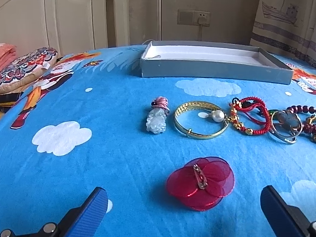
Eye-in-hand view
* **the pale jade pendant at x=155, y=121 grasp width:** 21 mm.
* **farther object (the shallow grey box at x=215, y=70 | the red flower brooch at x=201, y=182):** The shallow grey box.
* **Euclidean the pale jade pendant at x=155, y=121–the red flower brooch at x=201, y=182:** 92 mm.
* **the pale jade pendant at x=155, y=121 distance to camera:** 190 mm.
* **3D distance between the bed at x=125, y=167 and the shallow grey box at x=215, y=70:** 228 mm.
